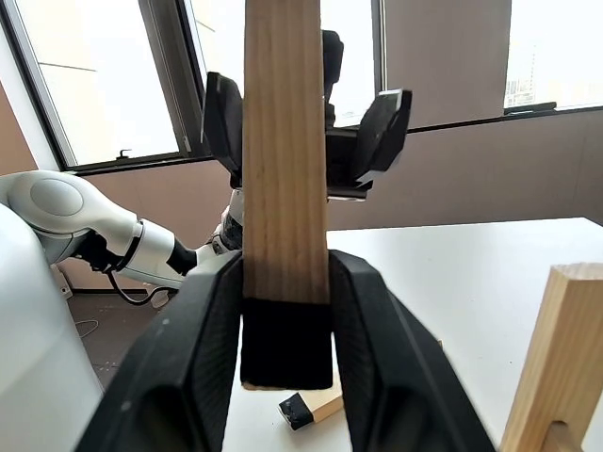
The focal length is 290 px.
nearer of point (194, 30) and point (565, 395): Point (565, 395)
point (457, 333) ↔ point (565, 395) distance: 28 cm
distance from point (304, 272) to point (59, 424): 33 cm
